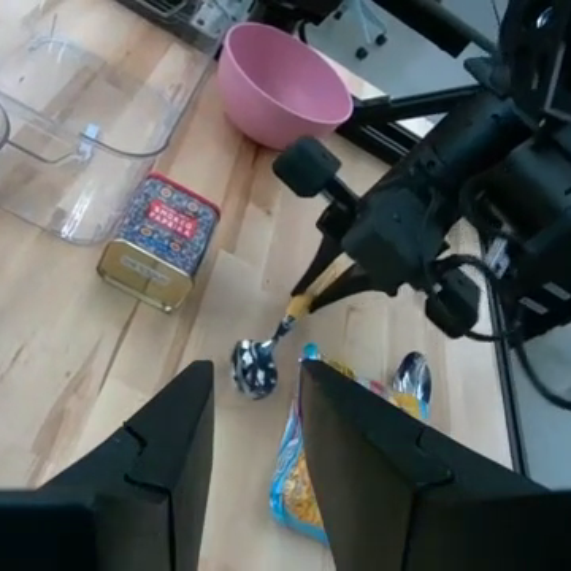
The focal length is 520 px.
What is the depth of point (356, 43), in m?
3.10
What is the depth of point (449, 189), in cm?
33.3
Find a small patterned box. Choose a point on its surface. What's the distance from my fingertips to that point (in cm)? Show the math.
Where the fingertips would meet: pixel (261, 380), depth ~ 11.0 cm
Small patterned box: pixel (154, 252), depth ~ 34.8 cm
Forward = object depth - fingertip depth = 34.8 - 11.0 = 23.8 cm
Right of the fingertips ~ -5.0 cm
Down from the fingertips ~ -4.4 cm
Distance = sqrt(forward**2 + right**2 + down**2) = sqrt(23.8**2 + (-5.0)**2 + (-4.4)**2) = 24.7 cm
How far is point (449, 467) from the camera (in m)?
0.06
